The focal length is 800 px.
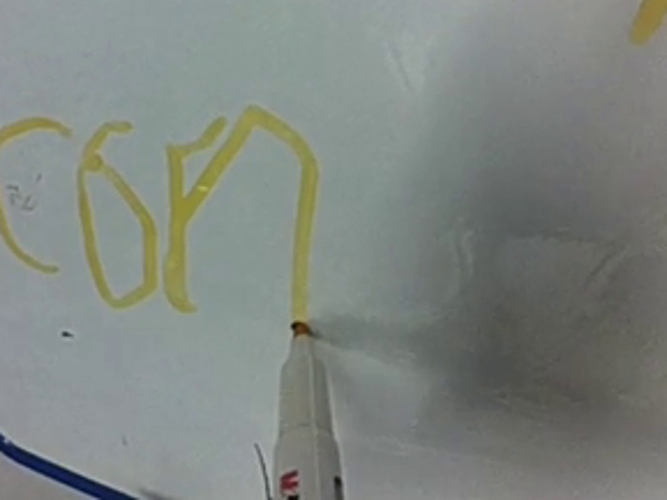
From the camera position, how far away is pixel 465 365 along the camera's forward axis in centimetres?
14.6

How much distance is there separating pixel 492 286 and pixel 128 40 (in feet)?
0.253

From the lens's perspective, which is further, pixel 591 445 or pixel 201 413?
pixel 201 413

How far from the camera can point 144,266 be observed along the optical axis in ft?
0.514

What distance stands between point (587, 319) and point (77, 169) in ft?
0.328

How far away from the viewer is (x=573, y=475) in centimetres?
15.1

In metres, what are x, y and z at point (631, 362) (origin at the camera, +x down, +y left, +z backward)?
(0.021, -0.053, -0.136)

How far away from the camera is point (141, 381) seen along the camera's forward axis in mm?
172

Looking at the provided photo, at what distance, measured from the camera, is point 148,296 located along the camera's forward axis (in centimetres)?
16.0

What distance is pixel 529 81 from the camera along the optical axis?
117 millimetres

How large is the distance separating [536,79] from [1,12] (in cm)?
9.9

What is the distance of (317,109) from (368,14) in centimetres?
1.9

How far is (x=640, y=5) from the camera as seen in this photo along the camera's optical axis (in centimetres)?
10.7

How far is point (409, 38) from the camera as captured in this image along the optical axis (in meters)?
0.119

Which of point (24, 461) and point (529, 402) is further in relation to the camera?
point (24, 461)

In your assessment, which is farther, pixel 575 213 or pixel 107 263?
pixel 107 263

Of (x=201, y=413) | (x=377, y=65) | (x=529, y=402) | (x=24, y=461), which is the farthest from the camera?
(x=24, y=461)

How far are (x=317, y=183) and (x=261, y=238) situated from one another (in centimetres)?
1.7

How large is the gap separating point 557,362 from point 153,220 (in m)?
0.081

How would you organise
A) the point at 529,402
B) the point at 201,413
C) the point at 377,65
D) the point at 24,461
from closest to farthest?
the point at 377,65, the point at 529,402, the point at 201,413, the point at 24,461

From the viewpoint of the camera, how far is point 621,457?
0.479ft

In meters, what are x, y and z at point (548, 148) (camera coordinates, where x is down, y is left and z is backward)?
(-0.016, -0.034, -0.122)

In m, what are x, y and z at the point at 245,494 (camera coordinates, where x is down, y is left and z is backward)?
(0.057, 0.020, -0.180)
